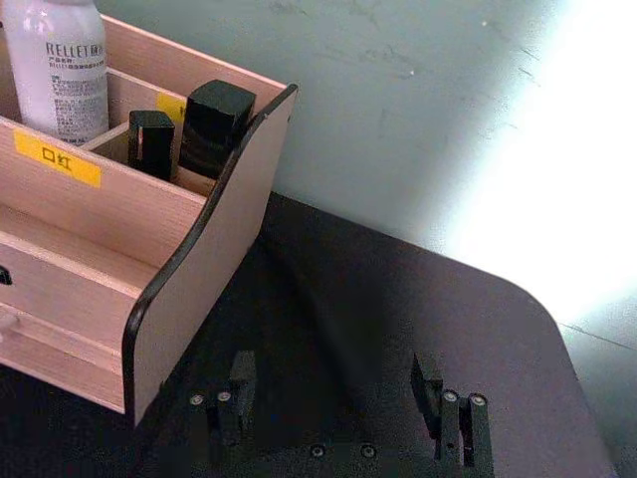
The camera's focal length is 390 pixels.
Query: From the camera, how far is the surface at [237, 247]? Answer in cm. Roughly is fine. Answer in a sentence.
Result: The surface at [237, 247] appears at a camera distance of 28 centimeters.
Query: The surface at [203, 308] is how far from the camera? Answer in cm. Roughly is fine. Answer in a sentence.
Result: The depth of the surface at [203, 308] is 25 centimeters.
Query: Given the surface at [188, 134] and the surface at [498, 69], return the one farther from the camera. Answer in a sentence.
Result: Checking the surface at [188, 134] against the surface at [498, 69], the farther from the camera turns out to be the surface at [498, 69].
